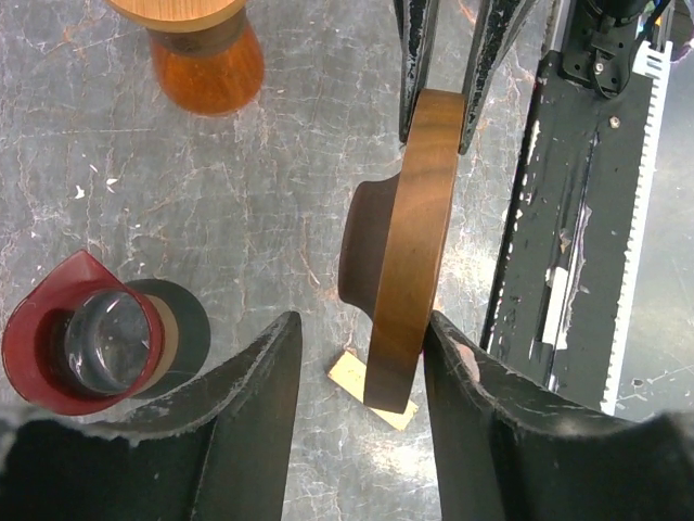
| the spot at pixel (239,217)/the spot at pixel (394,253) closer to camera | The spot at pixel (394,253). |
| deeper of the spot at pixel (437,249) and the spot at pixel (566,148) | The spot at pixel (566,148). |
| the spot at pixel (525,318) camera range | 40.8 centimeters. |
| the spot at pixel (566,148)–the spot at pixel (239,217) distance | 31.0 centimeters. |
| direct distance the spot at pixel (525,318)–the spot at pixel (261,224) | 24.3 centimeters. |
